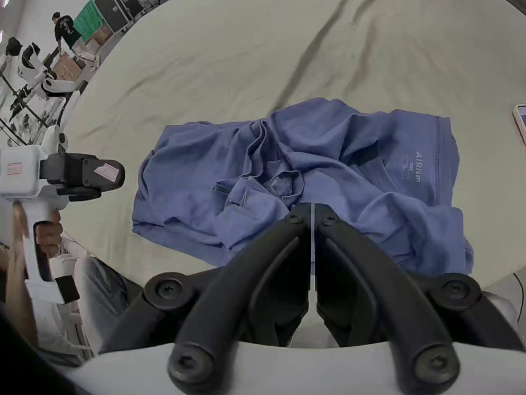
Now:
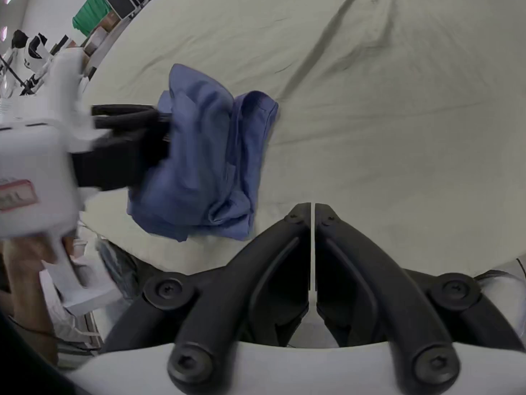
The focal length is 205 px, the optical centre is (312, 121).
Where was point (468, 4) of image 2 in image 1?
[450, 22]
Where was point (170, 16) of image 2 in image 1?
[158, 36]
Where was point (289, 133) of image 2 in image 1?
hidden
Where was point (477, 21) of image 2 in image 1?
[458, 39]
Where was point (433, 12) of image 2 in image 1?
[413, 33]
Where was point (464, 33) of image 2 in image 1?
[444, 53]
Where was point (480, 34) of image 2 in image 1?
[460, 53]
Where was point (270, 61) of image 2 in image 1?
[250, 88]
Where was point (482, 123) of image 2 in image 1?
[460, 146]
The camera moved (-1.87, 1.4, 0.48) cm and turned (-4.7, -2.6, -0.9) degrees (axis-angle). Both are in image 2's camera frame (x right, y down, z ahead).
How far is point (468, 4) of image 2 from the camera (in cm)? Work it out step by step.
Match in image 1: (450, 22)
Lens distortion: too large to triangulate
Depth by eye ≈ 30.4 cm
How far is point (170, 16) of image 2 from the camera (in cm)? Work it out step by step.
Match in image 1: (158, 36)
Lens distortion: too large to triangulate
Depth by eye ≈ 61.1 cm
